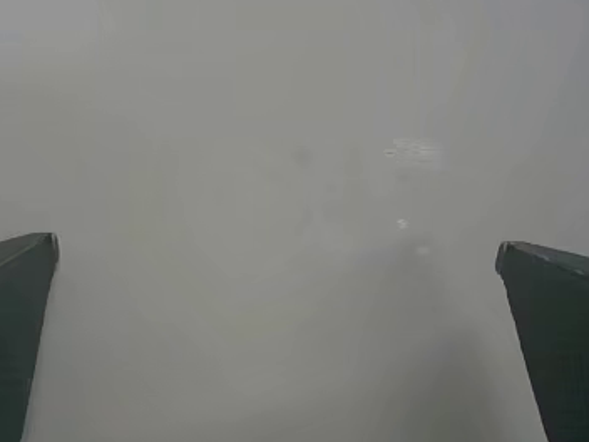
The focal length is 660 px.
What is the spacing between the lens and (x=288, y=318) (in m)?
0.11

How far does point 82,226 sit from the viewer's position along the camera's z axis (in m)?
0.10

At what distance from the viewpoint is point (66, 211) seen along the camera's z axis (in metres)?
0.11

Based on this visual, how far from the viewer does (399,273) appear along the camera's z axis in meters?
0.12

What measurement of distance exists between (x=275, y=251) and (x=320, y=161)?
2.1cm

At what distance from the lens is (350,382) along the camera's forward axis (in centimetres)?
10.4

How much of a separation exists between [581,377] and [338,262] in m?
0.04

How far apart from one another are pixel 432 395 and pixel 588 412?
0.03 metres

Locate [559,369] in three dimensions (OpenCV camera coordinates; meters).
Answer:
(0.033, 0.019, 0.086)

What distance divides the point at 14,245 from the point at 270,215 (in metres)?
0.04

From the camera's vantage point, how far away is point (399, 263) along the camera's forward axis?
0.12 metres

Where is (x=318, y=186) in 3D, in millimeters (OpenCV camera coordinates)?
(4, -6, 120)

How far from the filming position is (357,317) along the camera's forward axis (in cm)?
10.9

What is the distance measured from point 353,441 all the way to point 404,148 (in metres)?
0.06

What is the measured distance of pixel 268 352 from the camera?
10.3 cm

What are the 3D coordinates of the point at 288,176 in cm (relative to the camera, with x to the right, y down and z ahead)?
(-0.1, -0.8, 11.9)

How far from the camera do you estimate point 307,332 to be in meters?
0.11

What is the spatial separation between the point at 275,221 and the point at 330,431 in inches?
1.41
